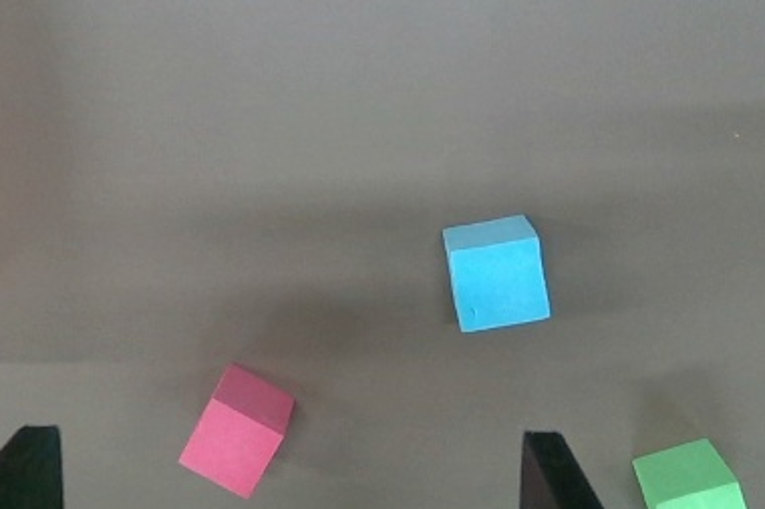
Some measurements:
Where is the pink-red cube at x=232, y=445 left-right relative to the gripper fingers, and how far (cm)? Round it. Return JSON. Positive means left.
=> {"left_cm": 7}
Does the light blue block at x=496, y=264 appear on the right-hand side relative to the gripper? Return JSON.
=> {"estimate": true}
Tell me how much farther the gripper must advance to line up with the pink-red cube at x=232, y=445. In cm, please. Round it. Return JSON.
=> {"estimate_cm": 38}
how far is the light blue block at x=496, y=264 in front of gripper along the direction its pointing
In cm, please. Round it. Return JSON.
=> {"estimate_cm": 36}
